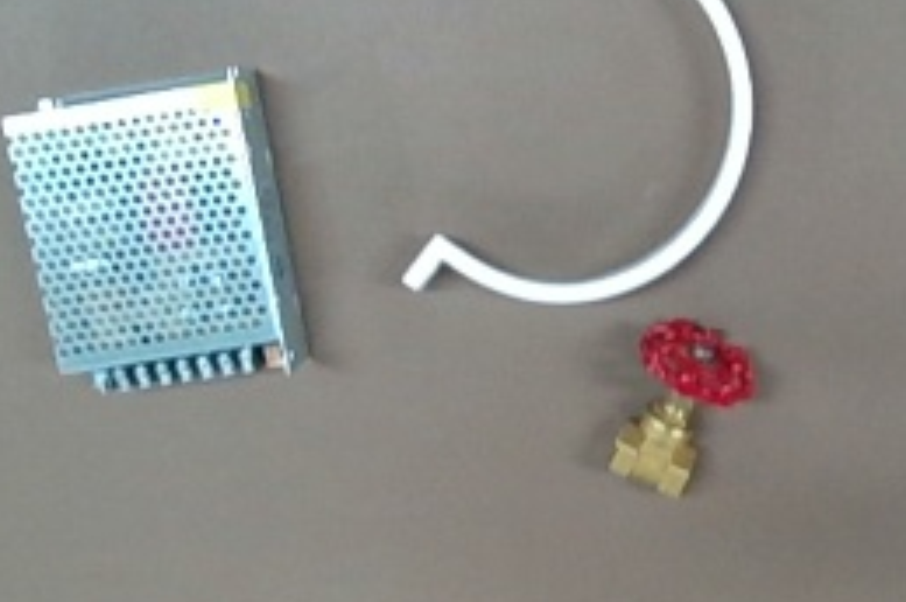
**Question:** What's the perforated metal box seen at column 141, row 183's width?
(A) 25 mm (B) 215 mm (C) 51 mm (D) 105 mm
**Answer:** D

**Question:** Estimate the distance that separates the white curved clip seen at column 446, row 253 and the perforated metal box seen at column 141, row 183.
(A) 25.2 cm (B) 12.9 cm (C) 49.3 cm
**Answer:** B

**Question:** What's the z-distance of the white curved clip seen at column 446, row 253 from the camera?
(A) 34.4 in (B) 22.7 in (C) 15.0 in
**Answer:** B

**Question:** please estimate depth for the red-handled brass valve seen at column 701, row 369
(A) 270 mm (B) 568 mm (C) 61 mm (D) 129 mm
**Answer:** B

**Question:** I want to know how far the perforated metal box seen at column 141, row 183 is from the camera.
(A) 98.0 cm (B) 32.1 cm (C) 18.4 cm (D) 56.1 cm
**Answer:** D

